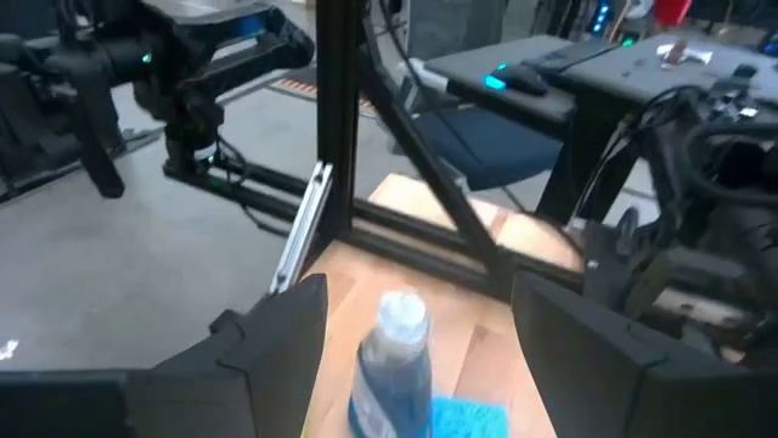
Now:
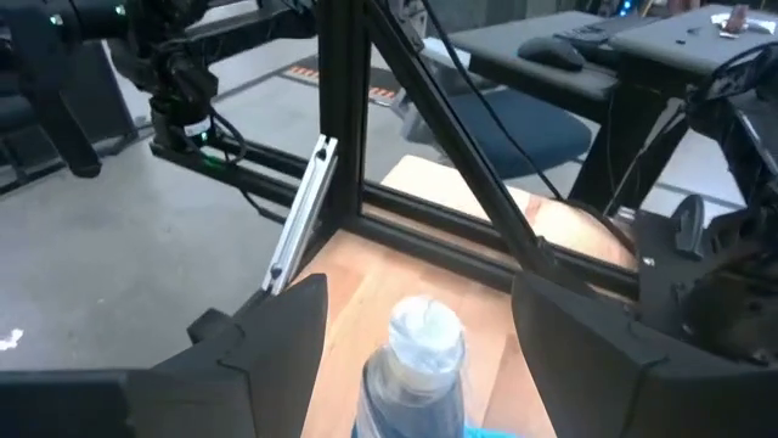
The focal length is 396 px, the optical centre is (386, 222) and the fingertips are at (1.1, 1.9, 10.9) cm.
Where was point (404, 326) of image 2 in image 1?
[387, 311]
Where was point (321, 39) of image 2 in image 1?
[319, 82]
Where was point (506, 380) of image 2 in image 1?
[472, 361]
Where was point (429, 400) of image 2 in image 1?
[406, 362]
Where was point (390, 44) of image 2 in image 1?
[376, 92]
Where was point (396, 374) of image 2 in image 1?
[383, 344]
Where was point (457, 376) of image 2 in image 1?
[425, 345]
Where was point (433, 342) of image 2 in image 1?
[408, 321]
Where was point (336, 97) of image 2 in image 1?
[331, 128]
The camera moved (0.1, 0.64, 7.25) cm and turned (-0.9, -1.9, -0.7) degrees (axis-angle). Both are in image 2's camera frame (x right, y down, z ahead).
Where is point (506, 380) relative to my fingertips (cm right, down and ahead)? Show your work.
Match in image 1: (472, 361)
Lens distortion: small
Without the rotation = (472, 361) rotated by (0.9, 1.9, 0.7) degrees = (484, 356)
Disparity in y = 356 − 380 = -24 px
Pixels from centre = 356 − 222 = 134 px
Depth = (focal length × move down − pixels from centre × move ahead) ÷ disparity = (396 × 0.64 − 134 × 7.25) ÷ (-24) = (253.44 − 971.5) ÷ (-24) = -718.06 ÷ (-24) = 29.9 cm
Right of the camera = (x − centre x) × depth ÷ focal length = (506 − 386) × 29.9 ÷ 396 = 9.1 cm
Down from the camera = (y − centre y) × depth ÷ focal length = (380 − 222) × 29.9 ÷ 396 = 11.9 cm
Offset = (right, down, depth) − fingertips = (9.1, 11.9, 29.9) − (1.1, 1.9, 10.9) = (8.0, 10.0, 19.0) cm
Would the fingertips close on that exact spot? no
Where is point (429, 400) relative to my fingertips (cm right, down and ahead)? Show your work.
Match in image 1: (406, 362)
Lens distortion: small
Without the rotation = (406, 362) rotated by (0.9, 1.9, 0.7) degrees = (417, 356)
Disparity in y = 356 − 400 = -44 px
Pixels from centre = 356 − 222 = 134 px
Depth = (focal length × move down − pixels from centre × move ahead) ÷ disparity = (396 × 0.64 − 134 × 7.25) ÷ (-44) = (253.44 − 971.5) ÷ (-44) = -718.06 ÷ (-44) = 16.3 cm
Right of the camera = (x − centre x) × depth ÷ focal length = (429 − 386) × 16.3 ÷ 396 = 1.8 cm
Down from the camera = (y − centre y) × depth ÷ focal length = (400 − 222) × 16.3 ÷ 396 = 7.3 cm
Offset = (right, down, depth) − fingertips = (1.8, 7.3, 16.3) − (1.1, 1.9, 10.9) = (0.7, 5.4, 5.4) cm
Would the fingertips close on that exact spot? no
